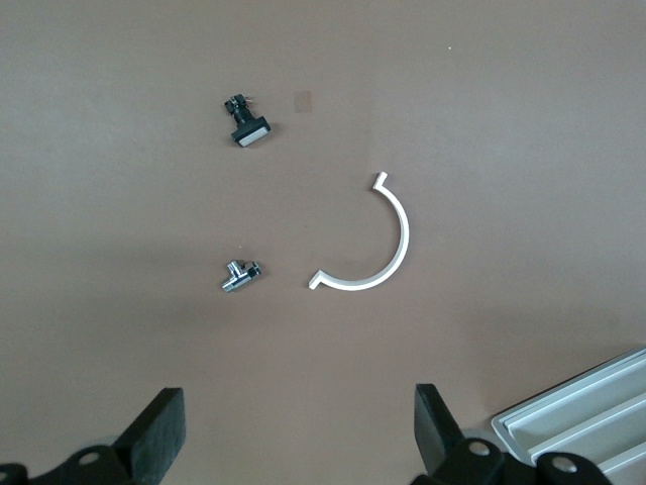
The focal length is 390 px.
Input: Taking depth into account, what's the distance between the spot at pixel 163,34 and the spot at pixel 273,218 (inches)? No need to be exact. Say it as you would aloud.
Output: eleven inches
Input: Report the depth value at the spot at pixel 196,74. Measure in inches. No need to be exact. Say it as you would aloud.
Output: twenty-one inches
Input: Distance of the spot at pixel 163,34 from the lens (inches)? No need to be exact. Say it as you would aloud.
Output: twenty-one inches
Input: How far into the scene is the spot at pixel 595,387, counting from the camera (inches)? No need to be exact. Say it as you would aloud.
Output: twenty-three inches
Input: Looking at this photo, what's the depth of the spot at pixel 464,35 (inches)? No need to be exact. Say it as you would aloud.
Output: twenty-one inches
